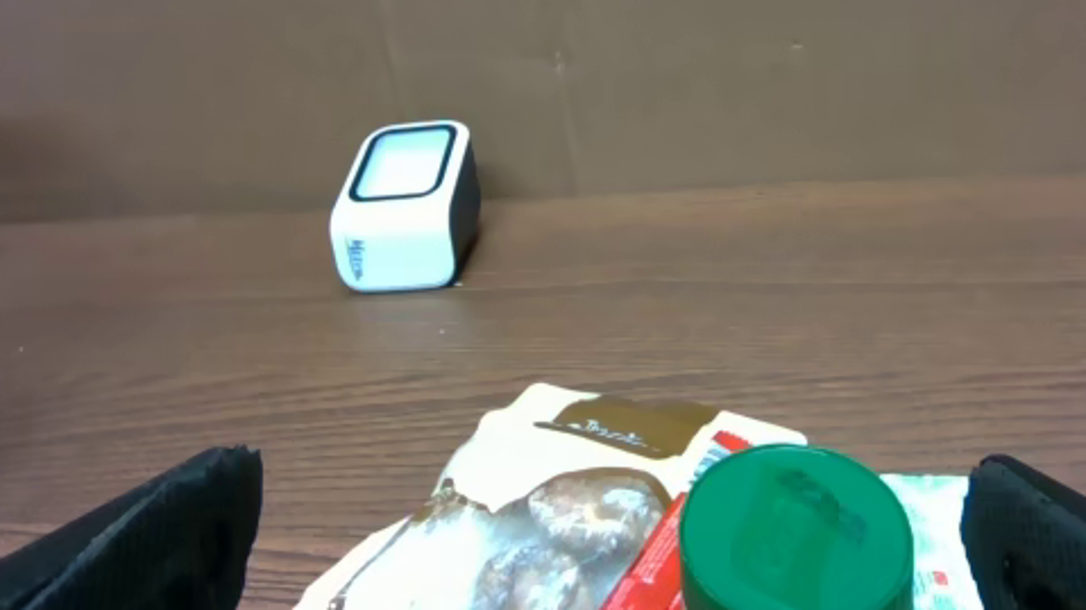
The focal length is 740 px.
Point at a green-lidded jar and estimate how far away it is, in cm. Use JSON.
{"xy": [794, 520], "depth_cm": 20.9}
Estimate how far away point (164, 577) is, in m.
0.08
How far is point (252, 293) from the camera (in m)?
0.56
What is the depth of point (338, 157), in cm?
68.9
